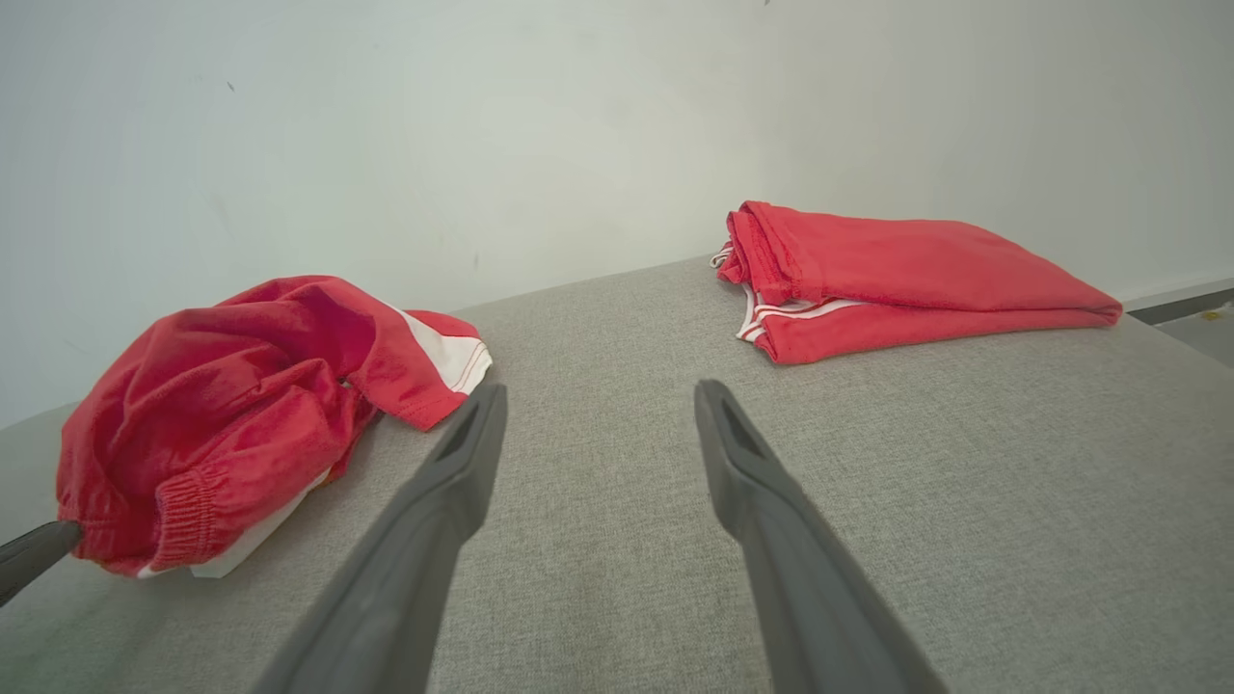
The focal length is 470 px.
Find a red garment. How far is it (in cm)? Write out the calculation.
Pixel: (228, 411)
Edge pixels: (194, 308), (304, 490)
Apparent span = √((304 − 194)² + (490 − 308)²) = 213 px
Physical span ≈ 10.2 cm
Distance from the camera = focal length × physical span ÷ apparent span = 470 × 10.2 ÷ 213 = 22.5 cm
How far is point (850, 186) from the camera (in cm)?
57.9
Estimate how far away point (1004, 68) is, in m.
0.52
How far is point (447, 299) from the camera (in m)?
0.61
